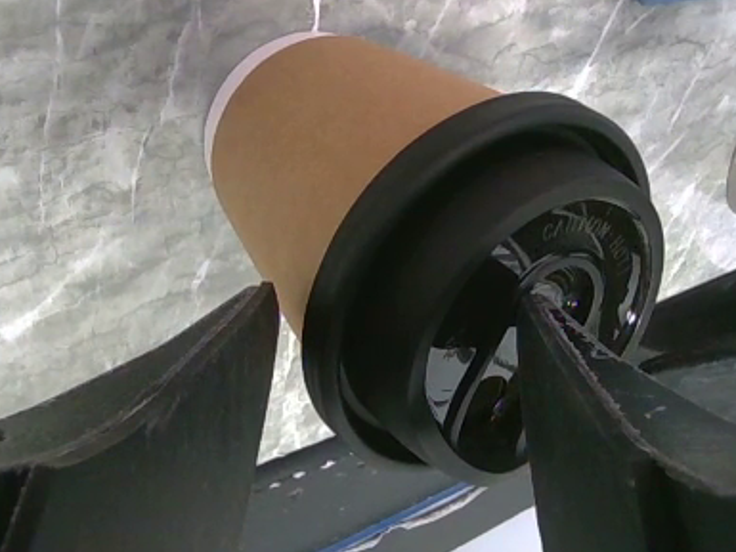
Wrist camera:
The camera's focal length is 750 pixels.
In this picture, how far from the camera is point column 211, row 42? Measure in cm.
19.6
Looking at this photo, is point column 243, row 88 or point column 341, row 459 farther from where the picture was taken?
point column 341, row 459
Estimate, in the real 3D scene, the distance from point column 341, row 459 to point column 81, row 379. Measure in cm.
13.0
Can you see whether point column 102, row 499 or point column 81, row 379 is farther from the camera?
point column 81, row 379
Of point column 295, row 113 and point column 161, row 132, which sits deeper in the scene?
point column 161, row 132
